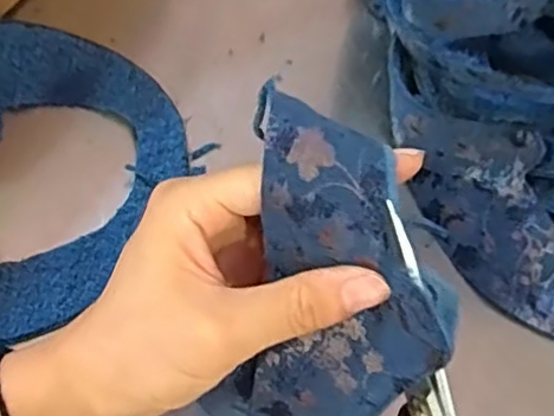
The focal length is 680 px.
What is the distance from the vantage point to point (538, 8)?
35.0 centimetres

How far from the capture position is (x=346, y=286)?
0.230 meters

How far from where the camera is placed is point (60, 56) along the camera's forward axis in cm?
40.6

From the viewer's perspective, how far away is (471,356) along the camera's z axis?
39.3 centimetres

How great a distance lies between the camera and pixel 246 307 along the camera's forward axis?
0.739 ft

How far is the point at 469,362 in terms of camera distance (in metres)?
0.390

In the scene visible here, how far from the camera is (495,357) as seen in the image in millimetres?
396

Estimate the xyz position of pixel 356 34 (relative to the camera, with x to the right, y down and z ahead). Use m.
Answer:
(0.050, -0.119, 0.489)

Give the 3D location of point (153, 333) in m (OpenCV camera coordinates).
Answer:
(-0.042, 0.042, 0.226)

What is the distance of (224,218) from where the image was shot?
0.238 metres

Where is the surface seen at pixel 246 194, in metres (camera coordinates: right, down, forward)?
(-0.012, -0.005, 0.239)

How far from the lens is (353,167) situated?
22.7 centimetres
